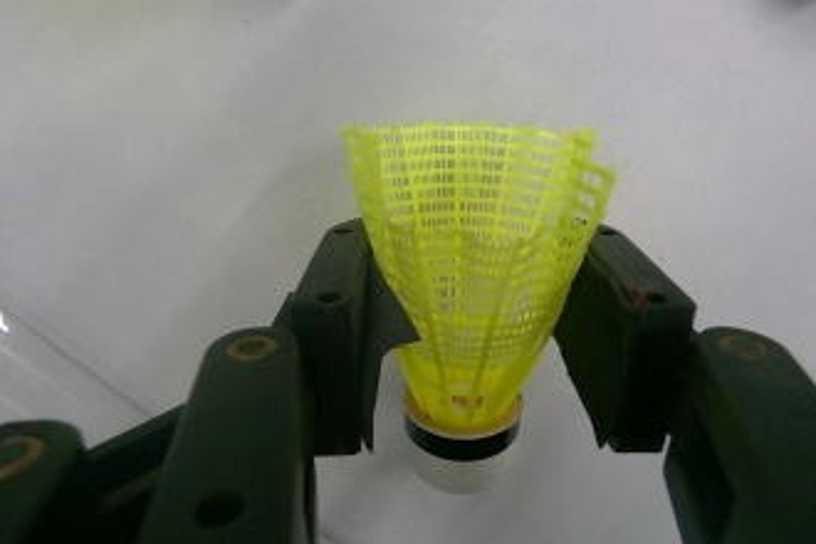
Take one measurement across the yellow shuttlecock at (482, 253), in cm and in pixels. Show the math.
Physical size ~ 6.1 cm
Endpoints: (478, 125), (489, 434)
Apparent size = sqrt((489 - 478)**2 + (434 - 125)**2) = 309 px
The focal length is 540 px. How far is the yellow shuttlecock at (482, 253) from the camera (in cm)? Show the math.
Distance from the camera = focal length * physical size / apparent size = 540 * 6.1 / 309 = 10.7 cm
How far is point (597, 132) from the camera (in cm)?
13.7
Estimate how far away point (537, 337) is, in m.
0.099
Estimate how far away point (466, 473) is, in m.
0.106
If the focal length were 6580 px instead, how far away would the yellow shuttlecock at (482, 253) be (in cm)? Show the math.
Distance from the camera = focal length * physical size / apparent size = 6580 * 6.1 / 309 = 129.9 cm
